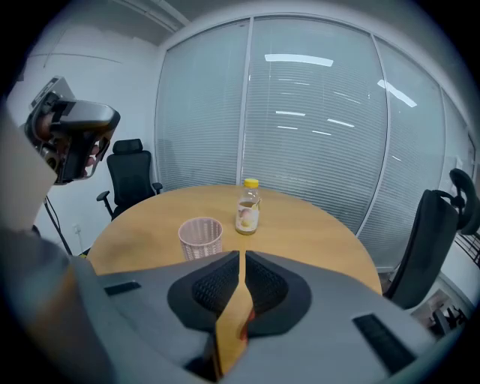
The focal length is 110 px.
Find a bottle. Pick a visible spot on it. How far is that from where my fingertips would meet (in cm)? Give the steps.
Where the fingertips would meet: pixel (234, 247), depth ~ 10.7 cm
Bottle: pixel (249, 202), depth ~ 30.9 cm
Ahead = object depth - fingertip depth = 30.9 - 10.7 = 20.2 cm
Right of the fingertips ~ 2.8 cm
Down from the fingertips ~ -3.1 cm
Distance = sqrt(ahead**2 + right**2 + down**2) = sqrt(20.2**2 + 2.8**2 + (-3.1)**2) = 20.6 cm
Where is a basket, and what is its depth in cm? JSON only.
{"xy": [200, 234], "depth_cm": 25.0}
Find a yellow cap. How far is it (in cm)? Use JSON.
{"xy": [250, 183], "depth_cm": 30.0}
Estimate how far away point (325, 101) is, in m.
0.527
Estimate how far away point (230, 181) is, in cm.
95.8
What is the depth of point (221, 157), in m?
0.913
